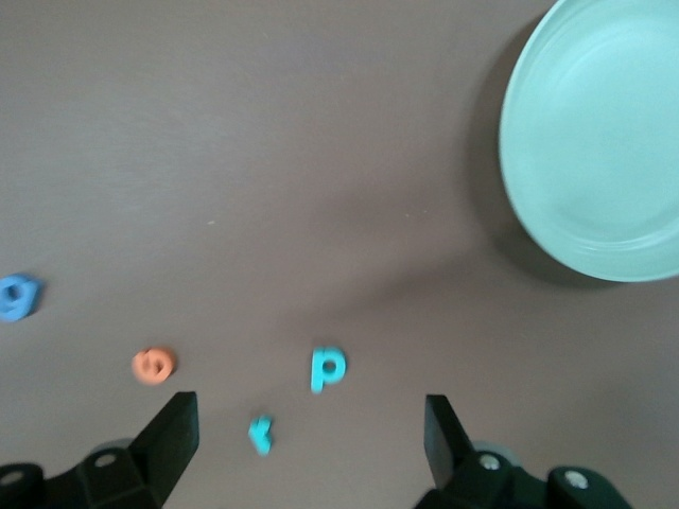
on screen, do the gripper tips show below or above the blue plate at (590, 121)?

below

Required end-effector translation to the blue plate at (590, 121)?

right 175 millimeters; up 135 millimeters; forward 118 millimeters

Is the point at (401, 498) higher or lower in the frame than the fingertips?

lower

